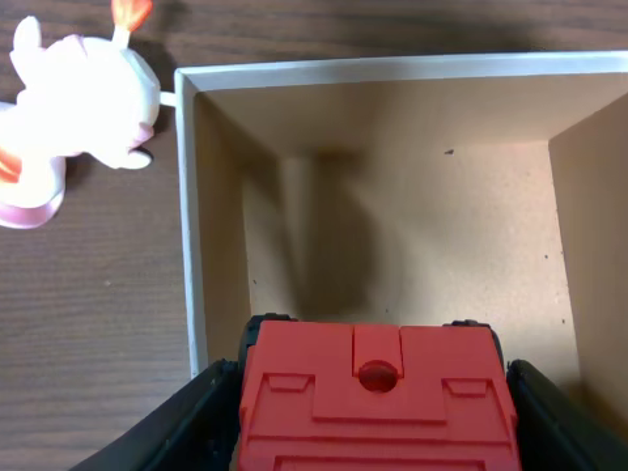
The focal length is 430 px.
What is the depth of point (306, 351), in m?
0.08
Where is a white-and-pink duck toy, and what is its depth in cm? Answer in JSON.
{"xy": [85, 110], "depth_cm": 18.7}
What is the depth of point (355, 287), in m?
0.23
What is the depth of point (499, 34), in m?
0.26
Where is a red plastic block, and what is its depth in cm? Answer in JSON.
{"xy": [381, 398], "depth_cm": 7.3}
